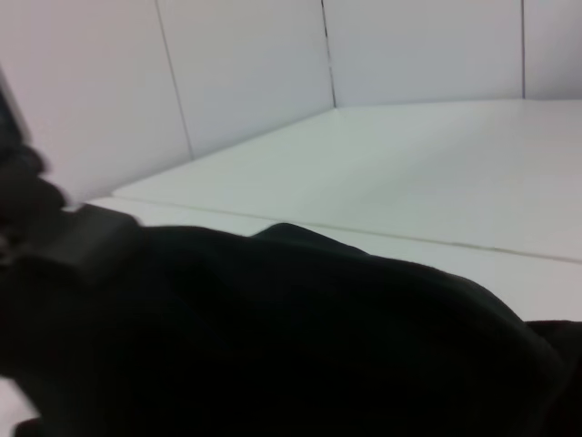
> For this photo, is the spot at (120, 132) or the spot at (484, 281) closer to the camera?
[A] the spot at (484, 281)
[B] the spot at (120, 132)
[A]
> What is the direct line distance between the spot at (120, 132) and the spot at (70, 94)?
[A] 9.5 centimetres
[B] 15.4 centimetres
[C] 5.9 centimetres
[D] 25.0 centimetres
[A]
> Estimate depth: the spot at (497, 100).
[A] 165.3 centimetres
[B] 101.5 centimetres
[B]
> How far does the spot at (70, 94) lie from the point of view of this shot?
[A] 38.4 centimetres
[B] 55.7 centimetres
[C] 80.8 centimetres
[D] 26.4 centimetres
[C]
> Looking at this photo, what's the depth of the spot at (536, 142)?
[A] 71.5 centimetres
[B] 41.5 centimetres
[A]
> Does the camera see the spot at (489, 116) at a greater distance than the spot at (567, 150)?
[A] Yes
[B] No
[A]
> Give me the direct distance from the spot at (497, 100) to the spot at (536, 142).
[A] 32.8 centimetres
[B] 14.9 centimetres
[A]
